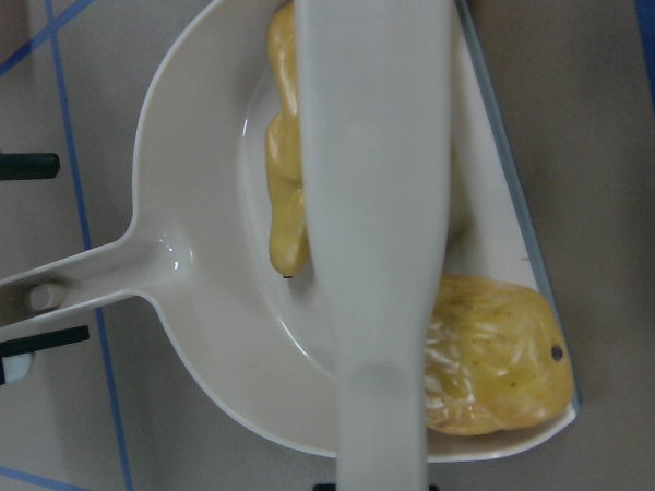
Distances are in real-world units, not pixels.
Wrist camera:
spatial distance the spot at pixel (x=522, y=366) to the spot at pixel (x=74, y=189): 36.5 cm
depth of the spot at pixel (x=522, y=366): 16.8 cm
nearer the camera, the spot at pixel (x=460, y=120) or the spot at pixel (x=86, y=238): the spot at pixel (x=460, y=120)
the spot at pixel (x=416, y=179) depth from viewpoint: 9.7 cm
the spot at pixel (x=572, y=186) distance from viewpoint: 19.8 cm
